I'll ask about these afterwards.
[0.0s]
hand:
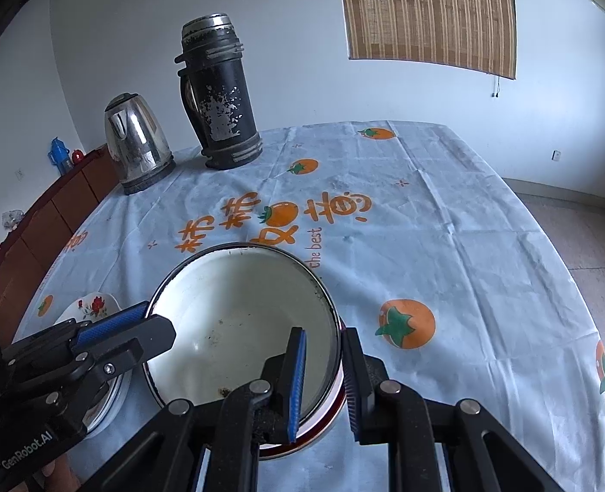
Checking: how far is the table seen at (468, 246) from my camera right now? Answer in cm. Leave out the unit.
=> 27.0
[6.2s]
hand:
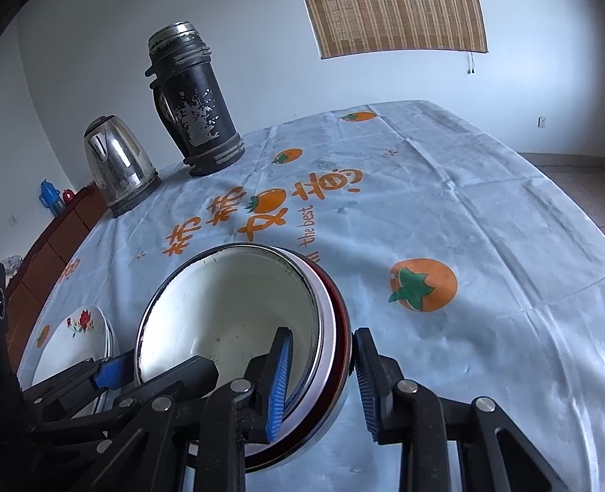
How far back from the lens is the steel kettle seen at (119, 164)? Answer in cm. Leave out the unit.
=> 49.4
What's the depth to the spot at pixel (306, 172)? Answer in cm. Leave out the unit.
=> 37.3
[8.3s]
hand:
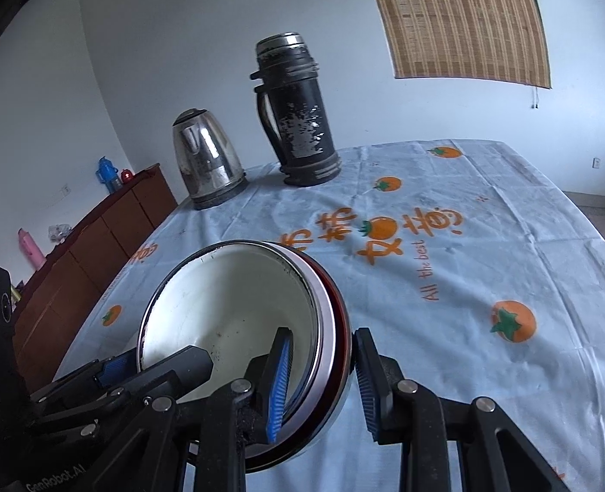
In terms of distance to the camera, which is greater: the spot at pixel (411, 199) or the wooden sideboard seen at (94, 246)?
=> wooden sideboard seen at (94, 246)
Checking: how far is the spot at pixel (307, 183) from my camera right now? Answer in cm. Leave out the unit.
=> 54.9
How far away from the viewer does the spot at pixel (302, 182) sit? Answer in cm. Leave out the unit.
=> 55.0
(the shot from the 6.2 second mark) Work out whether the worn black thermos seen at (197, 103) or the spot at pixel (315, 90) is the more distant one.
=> spot at pixel (315, 90)
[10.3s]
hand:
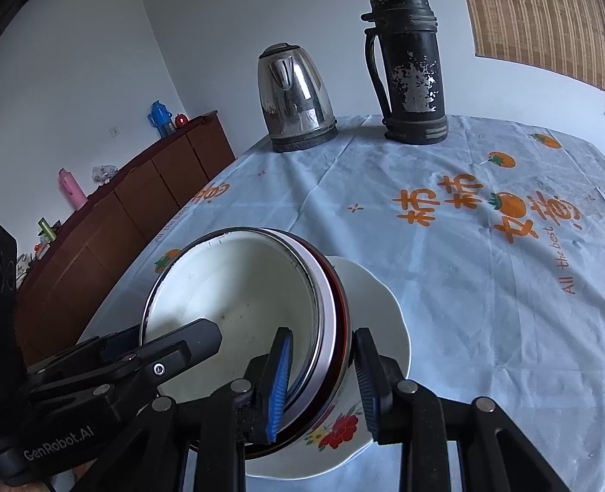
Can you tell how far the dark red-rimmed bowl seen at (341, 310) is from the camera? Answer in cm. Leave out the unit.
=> 11.1
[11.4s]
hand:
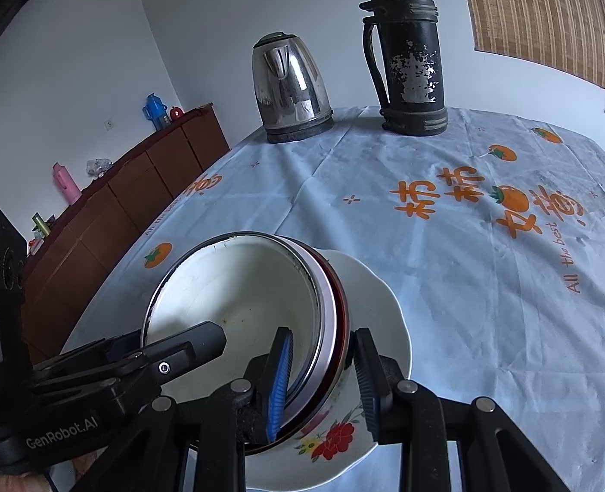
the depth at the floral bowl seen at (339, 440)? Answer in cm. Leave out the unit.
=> 11.2
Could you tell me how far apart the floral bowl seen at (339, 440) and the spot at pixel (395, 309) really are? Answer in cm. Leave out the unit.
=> 8.5
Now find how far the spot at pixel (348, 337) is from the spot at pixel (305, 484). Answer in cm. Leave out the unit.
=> 8.3
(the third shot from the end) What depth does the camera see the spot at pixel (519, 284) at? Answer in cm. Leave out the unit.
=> 22.0
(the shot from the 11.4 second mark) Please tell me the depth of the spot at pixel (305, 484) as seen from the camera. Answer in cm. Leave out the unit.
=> 9.2
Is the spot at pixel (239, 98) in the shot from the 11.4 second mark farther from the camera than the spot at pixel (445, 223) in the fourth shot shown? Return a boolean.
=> true
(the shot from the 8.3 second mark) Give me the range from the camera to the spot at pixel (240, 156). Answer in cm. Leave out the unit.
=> 198.1
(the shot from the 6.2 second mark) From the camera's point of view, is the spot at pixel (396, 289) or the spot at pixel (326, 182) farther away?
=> spot at pixel (326, 182)
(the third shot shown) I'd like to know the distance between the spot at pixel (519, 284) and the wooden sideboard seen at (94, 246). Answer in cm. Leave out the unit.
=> 227.1
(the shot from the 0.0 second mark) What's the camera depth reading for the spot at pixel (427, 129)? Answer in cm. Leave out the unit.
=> 57.2
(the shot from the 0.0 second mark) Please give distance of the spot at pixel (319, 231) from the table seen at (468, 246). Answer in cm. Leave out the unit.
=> 18.3
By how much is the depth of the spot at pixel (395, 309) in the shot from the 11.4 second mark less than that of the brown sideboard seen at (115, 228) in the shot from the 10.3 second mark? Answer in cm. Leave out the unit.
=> 138.2
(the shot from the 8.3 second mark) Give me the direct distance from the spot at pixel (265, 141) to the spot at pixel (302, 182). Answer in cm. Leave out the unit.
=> 148.6
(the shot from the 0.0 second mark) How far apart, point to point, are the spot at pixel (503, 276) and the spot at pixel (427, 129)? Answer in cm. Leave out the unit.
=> 48.5
